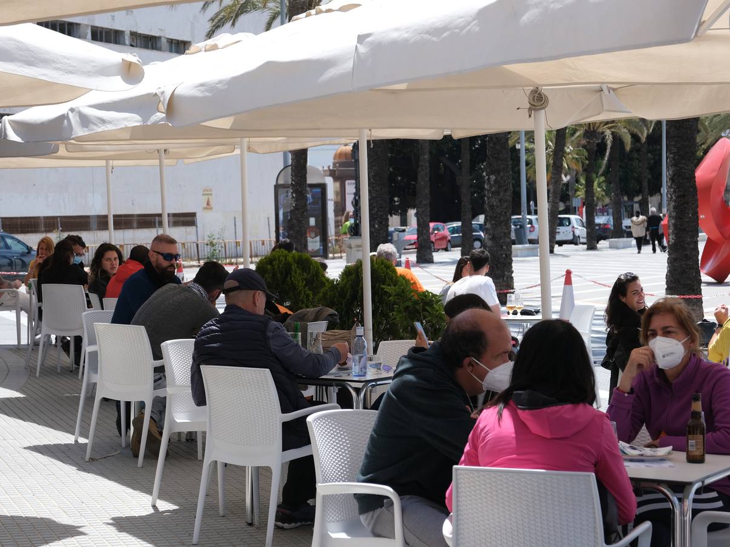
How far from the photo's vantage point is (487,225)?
19323mm

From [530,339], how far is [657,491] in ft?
3.75

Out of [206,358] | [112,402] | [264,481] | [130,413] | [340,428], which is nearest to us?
[340,428]

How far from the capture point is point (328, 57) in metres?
4.77

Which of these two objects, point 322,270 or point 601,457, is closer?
point 601,457

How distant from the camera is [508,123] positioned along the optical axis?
7454 mm

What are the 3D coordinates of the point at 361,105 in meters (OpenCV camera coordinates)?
(-0.02, -1.16, 6.97)

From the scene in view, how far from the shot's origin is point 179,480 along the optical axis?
7108 mm

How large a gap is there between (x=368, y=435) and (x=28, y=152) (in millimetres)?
6835

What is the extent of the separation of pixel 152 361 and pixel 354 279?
2891 millimetres

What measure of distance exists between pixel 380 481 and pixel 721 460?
1.42m

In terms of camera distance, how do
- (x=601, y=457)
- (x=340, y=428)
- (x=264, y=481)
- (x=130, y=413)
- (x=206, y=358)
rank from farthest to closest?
(x=130, y=413) > (x=264, y=481) > (x=206, y=358) > (x=340, y=428) > (x=601, y=457)

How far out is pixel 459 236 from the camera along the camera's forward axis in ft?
161

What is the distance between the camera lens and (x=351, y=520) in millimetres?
4332

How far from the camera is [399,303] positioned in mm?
8978

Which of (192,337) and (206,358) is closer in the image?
(206,358)

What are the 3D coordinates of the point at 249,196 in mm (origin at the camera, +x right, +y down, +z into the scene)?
(-5608, -3773, 48945)

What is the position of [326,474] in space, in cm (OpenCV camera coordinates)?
(-16, 86, 430)

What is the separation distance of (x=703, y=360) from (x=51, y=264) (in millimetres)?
9164

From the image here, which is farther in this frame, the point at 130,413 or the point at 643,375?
the point at 130,413

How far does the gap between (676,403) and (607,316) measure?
283cm

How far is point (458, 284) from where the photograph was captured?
30.3ft

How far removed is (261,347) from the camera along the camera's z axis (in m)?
5.77
